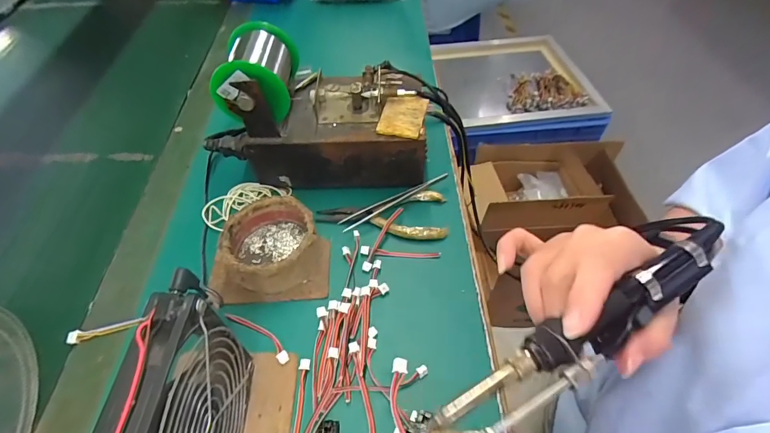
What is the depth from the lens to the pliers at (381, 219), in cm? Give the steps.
Opposite edges: (316, 212), (447, 234)
True size parallel to the image plane ≈ 13.7 cm
Size in pixels = √((447 - 316)² + (234 - 212)²) = 133 px
Focal length ≈ 390 px
Distance from the camera = focal length × true size / size in pixels = 390 × 13.7 / 133 = 40.2 cm
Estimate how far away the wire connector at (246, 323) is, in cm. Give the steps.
Opposite edges: (230, 313), (287, 362)
True size parallel to the image plane ≈ 6.3 cm
Size in pixels = √((287 - 230)² + (362 - 313)²) = 75 px
Distance from the camera = focal length × true size / size in pixels = 390 × 6.3 / 75 = 32.8 cm
